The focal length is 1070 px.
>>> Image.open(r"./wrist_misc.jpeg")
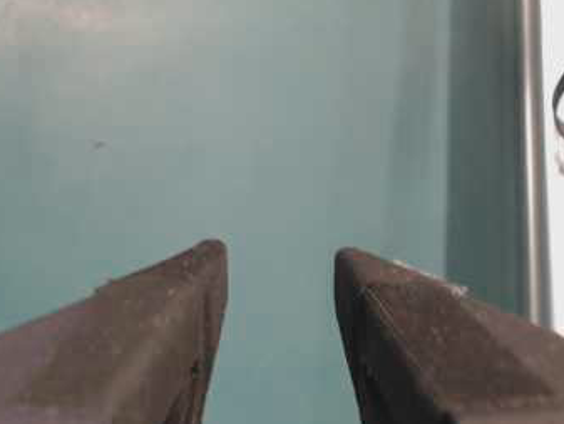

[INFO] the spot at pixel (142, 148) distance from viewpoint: 33 centimetres
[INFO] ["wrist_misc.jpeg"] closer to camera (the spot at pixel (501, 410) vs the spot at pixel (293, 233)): The spot at pixel (501, 410)
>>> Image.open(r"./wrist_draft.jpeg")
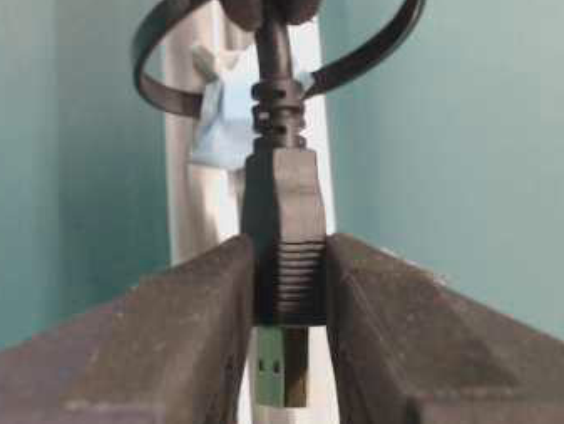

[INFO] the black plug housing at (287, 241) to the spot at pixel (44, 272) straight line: 8 centimetres
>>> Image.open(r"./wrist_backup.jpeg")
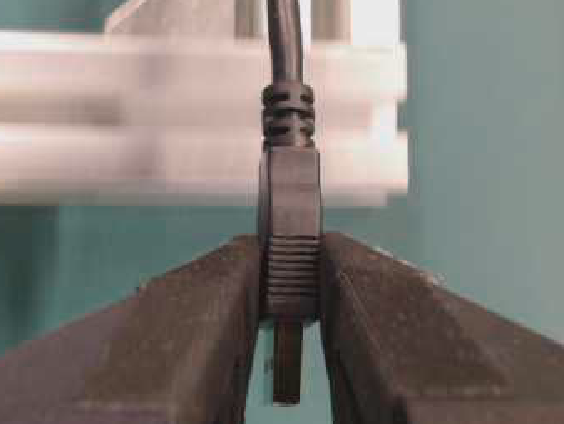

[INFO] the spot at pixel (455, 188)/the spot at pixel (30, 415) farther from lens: The spot at pixel (455, 188)
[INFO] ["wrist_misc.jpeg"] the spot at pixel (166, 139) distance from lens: 33 centimetres
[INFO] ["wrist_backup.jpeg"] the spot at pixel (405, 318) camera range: 11 centimetres
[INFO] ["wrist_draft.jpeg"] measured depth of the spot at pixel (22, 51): 22 centimetres
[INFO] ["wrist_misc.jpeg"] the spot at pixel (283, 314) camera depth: 30 centimetres
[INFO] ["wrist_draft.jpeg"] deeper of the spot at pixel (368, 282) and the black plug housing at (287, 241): The black plug housing at (287, 241)
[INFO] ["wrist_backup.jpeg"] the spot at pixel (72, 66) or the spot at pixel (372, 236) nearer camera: The spot at pixel (72, 66)
